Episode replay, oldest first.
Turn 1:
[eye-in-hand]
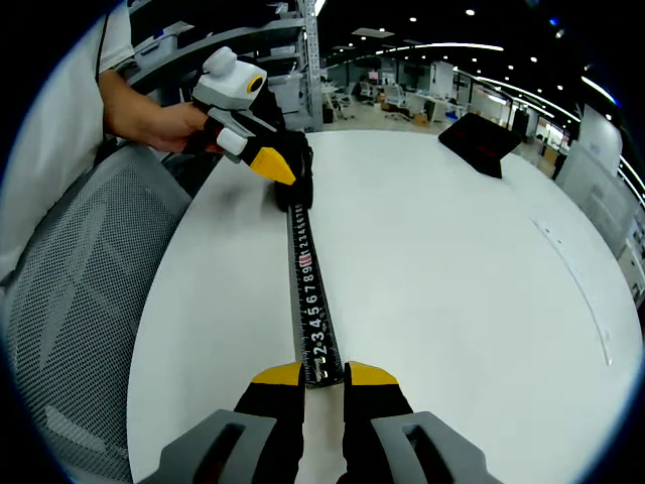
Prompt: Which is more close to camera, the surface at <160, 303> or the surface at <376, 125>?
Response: The surface at <160, 303>

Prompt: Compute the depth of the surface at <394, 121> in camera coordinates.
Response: 336.1 cm

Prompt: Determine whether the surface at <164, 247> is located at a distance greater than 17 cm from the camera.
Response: Yes

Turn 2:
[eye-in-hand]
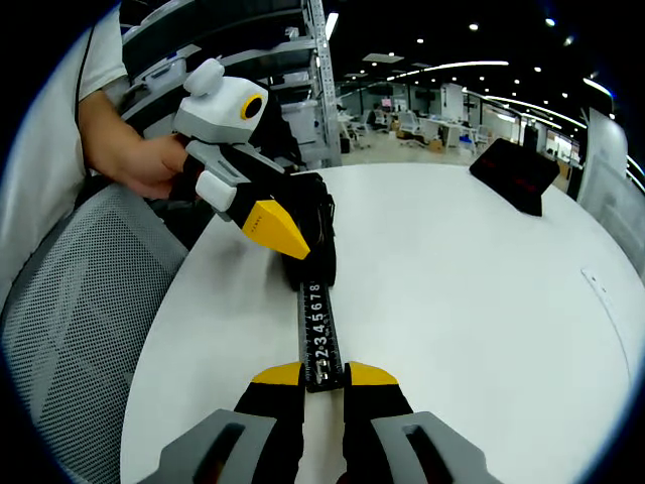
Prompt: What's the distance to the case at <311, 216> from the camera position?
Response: 16.9 cm

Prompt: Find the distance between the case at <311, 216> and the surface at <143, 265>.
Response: 23.5 cm

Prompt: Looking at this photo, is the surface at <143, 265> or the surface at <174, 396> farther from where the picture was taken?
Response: The surface at <143, 265>

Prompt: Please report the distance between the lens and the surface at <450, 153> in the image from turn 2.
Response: 333.3 cm

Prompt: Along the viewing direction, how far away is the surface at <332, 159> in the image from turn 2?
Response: 90.2 cm

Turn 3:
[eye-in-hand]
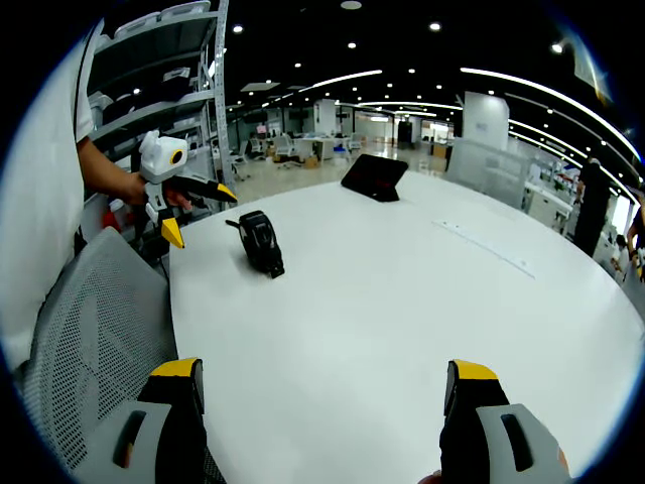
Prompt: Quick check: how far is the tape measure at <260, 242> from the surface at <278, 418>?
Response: 24.0 cm

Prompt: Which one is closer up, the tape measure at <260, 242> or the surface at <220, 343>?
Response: The surface at <220, 343>

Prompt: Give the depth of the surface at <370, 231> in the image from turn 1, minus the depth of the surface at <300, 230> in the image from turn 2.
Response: 6.1 cm

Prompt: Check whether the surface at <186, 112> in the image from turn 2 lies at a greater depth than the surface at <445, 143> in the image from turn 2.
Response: No

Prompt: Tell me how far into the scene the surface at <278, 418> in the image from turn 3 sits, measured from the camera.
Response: 15.2 cm

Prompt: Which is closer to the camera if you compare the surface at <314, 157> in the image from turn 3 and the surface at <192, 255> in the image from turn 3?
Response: The surface at <192, 255> in the image from turn 3

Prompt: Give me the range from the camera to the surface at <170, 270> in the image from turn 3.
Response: 34.4 cm

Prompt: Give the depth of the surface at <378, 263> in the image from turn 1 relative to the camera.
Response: 19.7 cm

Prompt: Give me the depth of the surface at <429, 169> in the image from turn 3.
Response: 388.4 cm

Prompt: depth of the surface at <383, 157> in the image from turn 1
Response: 36.6 cm

